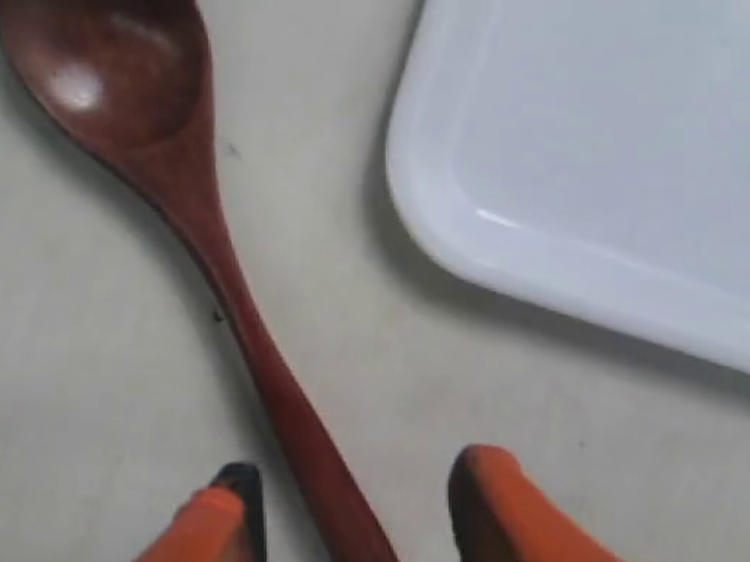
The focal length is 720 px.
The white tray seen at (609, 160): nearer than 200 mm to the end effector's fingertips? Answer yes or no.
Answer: yes
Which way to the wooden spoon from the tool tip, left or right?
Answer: left
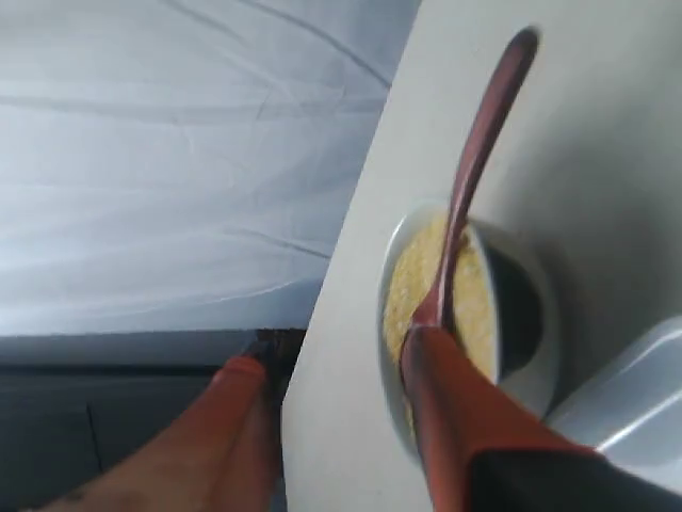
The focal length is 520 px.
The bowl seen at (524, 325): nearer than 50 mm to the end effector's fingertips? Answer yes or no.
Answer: no
